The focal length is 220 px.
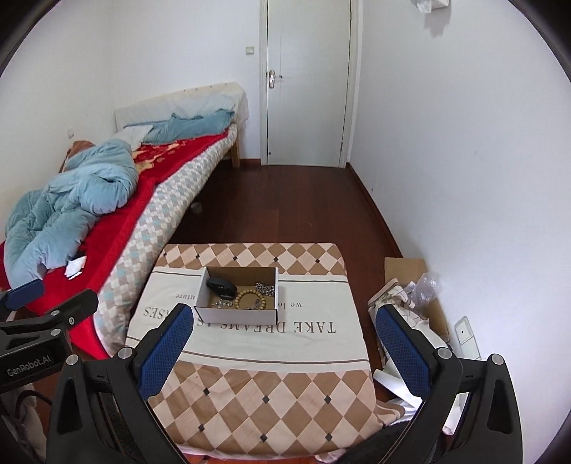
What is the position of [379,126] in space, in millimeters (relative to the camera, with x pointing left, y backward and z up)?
(-734, -1415, 897)

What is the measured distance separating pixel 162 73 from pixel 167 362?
8.706 feet

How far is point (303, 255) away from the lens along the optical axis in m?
0.659

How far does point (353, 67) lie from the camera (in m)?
1.574

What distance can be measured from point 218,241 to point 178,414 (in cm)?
115.5

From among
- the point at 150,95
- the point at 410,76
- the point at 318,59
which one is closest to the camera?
the point at 410,76

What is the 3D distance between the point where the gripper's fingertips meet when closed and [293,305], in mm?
414

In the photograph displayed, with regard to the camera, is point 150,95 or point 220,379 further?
point 150,95

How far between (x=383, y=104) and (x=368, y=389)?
1.699m

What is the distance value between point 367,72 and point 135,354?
7.238 ft

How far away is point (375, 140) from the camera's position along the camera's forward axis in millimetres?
1515

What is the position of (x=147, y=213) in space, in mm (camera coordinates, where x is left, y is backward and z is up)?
(559, -776, 121)

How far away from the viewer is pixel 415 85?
0.812 meters

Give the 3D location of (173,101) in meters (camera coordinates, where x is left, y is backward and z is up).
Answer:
(1.135, -1.716, 1.456)

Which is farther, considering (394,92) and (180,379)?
(394,92)

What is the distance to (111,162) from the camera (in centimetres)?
86.3

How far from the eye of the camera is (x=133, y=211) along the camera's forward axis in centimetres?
73.6

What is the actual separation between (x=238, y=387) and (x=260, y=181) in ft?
6.205

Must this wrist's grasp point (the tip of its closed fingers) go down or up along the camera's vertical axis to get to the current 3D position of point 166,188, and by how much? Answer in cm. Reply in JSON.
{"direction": "up", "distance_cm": 29.6}

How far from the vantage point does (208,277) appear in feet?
1.751

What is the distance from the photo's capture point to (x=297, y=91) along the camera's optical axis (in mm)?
1791

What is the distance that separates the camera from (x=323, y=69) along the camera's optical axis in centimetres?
161.6

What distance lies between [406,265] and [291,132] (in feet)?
5.914

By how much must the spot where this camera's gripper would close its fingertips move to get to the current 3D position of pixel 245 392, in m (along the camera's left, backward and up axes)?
(0.078, -0.231, -0.262)

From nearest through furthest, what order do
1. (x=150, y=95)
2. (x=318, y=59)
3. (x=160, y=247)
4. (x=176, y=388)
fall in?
(x=176, y=388) → (x=160, y=247) → (x=318, y=59) → (x=150, y=95)

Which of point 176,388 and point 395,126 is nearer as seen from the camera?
point 176,388

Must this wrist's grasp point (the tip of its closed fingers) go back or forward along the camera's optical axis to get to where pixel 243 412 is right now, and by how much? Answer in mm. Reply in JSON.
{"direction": "forward", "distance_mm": 197}
